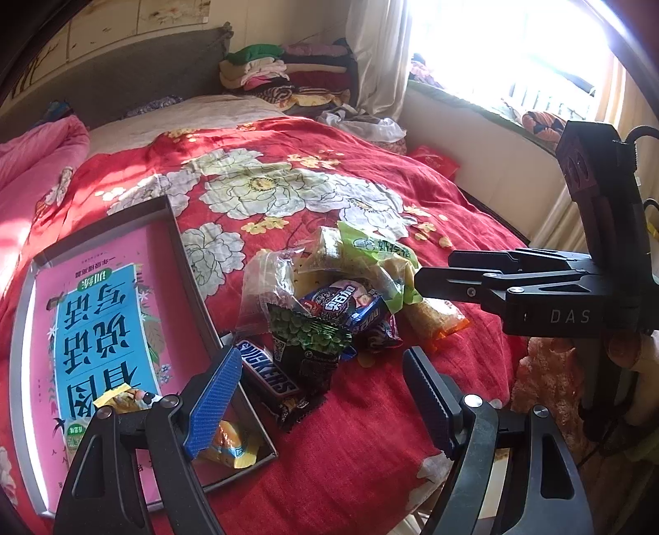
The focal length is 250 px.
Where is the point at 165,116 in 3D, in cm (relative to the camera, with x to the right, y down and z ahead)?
(-74.2, -77.4, 82.2)

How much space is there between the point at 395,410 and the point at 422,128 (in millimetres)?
1791

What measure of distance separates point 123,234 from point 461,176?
1.728 m

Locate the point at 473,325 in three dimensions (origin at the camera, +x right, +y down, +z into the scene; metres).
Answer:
(0.140, 0.041, 0.208)

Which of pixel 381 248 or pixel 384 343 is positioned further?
pixel 381 248

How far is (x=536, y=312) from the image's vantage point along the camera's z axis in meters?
0.077

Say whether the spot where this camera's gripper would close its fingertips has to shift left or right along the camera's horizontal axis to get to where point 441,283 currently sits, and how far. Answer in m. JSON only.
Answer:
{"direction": "right", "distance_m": 0.067}

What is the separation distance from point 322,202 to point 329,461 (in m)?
0.268

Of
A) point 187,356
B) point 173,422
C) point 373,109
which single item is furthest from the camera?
point 373,109

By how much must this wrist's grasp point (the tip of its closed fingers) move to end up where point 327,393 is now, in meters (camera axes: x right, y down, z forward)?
(0.002, 0.044, 0.038)

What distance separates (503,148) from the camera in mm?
1065

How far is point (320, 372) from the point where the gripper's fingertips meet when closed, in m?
0.023

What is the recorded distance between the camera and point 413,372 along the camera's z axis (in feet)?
0.325

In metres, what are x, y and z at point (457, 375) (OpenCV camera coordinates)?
(0.109, 0.076, 0.178)

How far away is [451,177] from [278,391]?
161.5 centimetres

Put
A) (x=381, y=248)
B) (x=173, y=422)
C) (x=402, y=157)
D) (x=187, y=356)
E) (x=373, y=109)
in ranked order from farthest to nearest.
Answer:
(x=373, y=109), (x=402, y=157), (x=381, y=248), (x=187, y=356), (x=173, y=422)

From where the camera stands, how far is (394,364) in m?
0.187

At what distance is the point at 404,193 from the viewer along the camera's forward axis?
370 mm

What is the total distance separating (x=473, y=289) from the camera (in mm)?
117

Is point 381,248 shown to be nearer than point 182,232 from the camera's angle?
Yes

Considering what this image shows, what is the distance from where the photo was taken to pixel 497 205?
4.185 feet

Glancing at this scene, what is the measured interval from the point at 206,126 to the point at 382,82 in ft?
4.509

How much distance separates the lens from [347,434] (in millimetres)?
145

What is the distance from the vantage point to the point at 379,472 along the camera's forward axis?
0.128 m

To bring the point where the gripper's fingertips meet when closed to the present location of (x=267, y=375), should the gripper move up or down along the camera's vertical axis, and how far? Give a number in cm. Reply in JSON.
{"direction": "down", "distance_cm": 2.6}

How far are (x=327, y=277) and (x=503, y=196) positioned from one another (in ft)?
5.186

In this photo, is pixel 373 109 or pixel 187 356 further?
pixel 373 109
